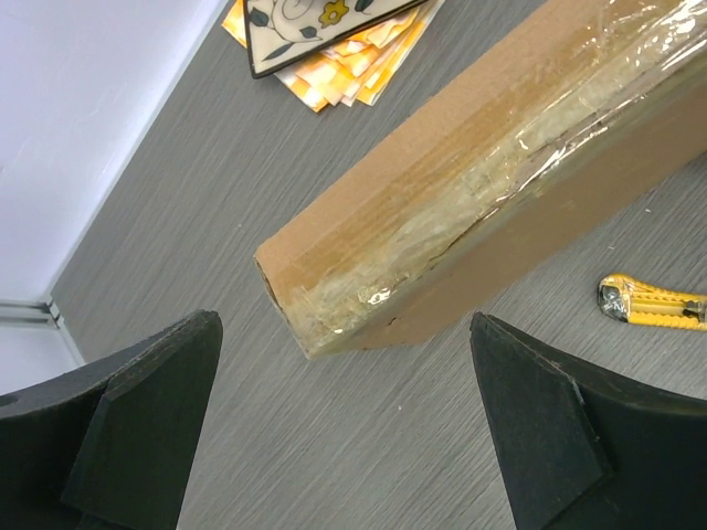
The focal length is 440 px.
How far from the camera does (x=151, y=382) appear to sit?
98 millimetres

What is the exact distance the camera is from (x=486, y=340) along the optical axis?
133 millimetres

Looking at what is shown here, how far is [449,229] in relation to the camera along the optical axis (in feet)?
0.58

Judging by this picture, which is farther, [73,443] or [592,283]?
[592,283]

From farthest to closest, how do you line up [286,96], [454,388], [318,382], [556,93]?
1. [286,96]
2. [318,382]
3. [454,388]
4. [556,93]

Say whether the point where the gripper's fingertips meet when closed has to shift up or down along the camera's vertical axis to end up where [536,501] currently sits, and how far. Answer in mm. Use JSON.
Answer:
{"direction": "down", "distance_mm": 36}

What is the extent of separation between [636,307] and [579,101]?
191 mm

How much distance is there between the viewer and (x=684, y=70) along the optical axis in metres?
0.15

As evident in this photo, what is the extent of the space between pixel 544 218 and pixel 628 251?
13.4 centimetres

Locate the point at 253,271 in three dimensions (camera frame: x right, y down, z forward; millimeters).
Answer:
(-106, 4, 455)

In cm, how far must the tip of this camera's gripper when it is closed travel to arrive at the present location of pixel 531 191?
8.9

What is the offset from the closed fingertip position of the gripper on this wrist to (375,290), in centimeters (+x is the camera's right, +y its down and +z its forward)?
(1.2, -0.8, 3.8)

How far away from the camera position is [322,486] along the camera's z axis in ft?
1.25

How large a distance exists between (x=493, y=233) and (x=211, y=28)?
1.710 ft

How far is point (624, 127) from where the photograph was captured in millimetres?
164

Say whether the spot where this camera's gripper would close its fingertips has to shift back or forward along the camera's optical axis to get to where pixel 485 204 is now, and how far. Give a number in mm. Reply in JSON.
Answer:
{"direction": "forward", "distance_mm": 21}

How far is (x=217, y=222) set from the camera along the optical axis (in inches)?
19.31

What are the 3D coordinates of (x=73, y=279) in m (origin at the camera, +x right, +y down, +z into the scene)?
(-0.393, 0.017, 0.601)

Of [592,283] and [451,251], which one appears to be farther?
[592,283]

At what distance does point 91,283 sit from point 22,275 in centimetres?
12.4

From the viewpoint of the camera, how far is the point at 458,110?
7.10 inches

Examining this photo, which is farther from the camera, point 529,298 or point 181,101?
point 181,101

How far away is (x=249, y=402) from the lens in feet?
1.42

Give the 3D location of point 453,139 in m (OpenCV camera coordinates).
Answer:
(0.041, -0.053, 0.180)

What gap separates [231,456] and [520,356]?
15.79 inches

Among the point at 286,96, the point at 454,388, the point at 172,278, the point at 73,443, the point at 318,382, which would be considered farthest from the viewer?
the point at 172,278
